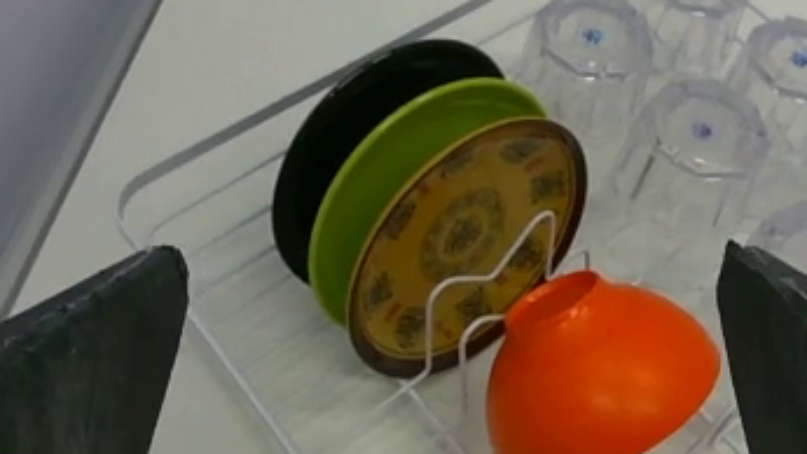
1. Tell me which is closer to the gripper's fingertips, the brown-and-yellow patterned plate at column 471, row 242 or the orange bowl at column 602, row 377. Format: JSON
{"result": "orange bowl"}
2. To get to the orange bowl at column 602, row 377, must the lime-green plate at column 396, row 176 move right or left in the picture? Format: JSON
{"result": "right"}
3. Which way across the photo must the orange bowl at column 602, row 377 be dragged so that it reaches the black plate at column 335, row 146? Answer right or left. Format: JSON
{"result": "left"}
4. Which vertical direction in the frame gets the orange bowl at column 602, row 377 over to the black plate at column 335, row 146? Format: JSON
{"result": "up"}
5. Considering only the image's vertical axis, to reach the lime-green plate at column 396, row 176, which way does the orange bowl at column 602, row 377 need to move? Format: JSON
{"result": "up"}
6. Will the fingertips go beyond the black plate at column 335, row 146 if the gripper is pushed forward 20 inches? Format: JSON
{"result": true}
